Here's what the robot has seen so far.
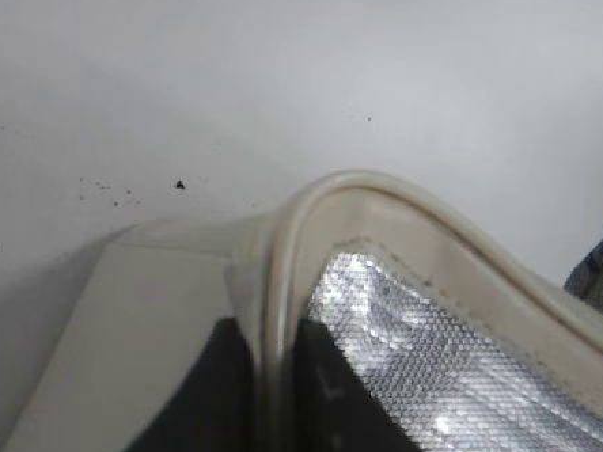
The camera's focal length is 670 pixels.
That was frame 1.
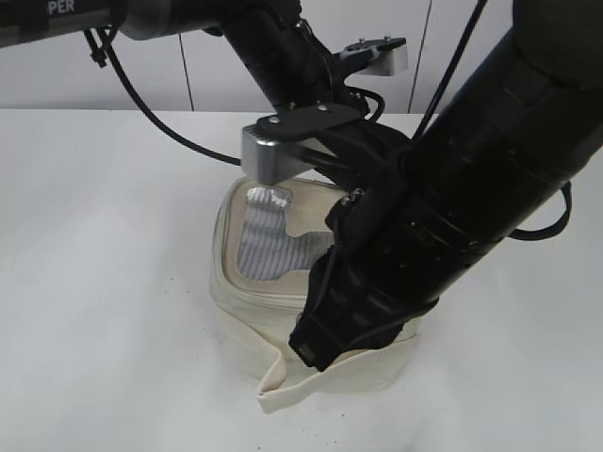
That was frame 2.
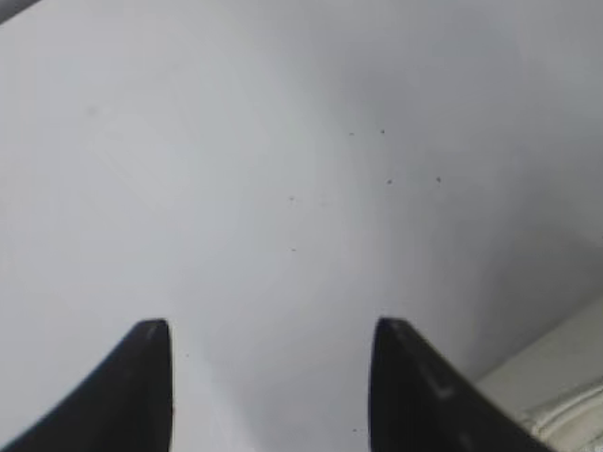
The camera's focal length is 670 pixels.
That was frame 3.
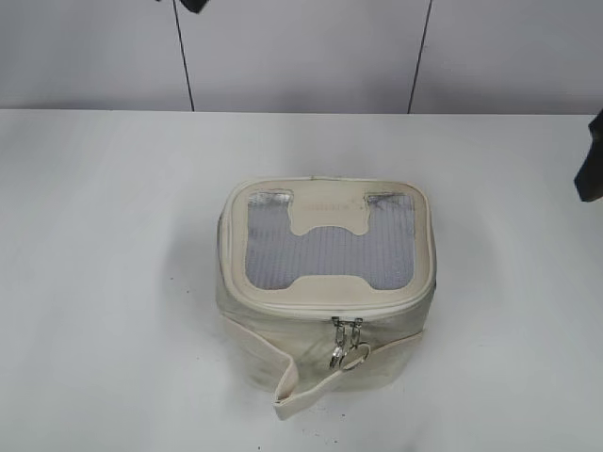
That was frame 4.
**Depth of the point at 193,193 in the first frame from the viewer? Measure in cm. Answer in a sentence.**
Seen from the camera, the point at 193,193 in the first frame lies at a depth of 25.4 centimeters.

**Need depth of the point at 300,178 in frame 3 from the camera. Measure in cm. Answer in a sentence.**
From the lens, the point at 300,178 in frame 3 is about 40.7 centimeters away.

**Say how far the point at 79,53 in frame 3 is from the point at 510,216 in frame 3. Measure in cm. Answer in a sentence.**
The distance from the point at 79,53 in frame 3 to the point at 510,216 in frame 3 is 28.5 centimeters.

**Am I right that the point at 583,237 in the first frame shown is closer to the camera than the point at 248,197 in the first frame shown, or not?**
Nope

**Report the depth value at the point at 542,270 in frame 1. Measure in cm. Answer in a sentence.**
The range from the camera to the point at 542,270 in frame 1 is 33.5 centimeters.

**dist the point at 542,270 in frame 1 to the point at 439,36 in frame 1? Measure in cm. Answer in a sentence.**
The 3D distance between the point at 542,270 in frame 1 and the point at 439,36 in frame 1 comes to 12.3 centimeters.

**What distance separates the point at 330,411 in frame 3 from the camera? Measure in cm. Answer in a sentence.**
Looking through the camera, the point at 330,411 in frame 3 is about 39.3 centimeters away.

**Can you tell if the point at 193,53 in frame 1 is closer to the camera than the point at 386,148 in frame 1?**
Yep

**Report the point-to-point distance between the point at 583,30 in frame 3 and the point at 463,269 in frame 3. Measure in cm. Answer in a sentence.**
The point at 583,30 in frame 3 and the point at 463,269 in frame 3 sit about 16.0 centimeters from each other.

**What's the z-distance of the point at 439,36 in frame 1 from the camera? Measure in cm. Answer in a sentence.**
Seen from the camera, the point at 439,36 in frame 1 lies at a depth of 31.1 centimeters.

